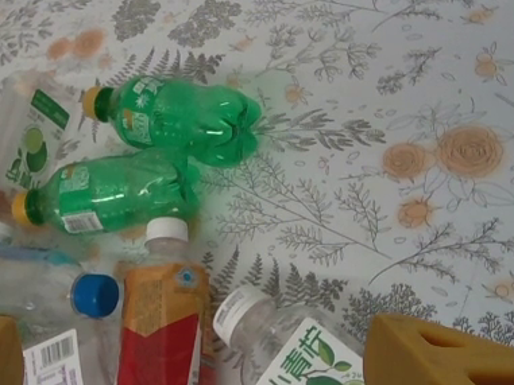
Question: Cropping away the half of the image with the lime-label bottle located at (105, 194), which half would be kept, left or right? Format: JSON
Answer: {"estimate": "right"}

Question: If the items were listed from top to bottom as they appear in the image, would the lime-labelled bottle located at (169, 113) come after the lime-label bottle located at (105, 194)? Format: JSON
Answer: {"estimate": "no"}

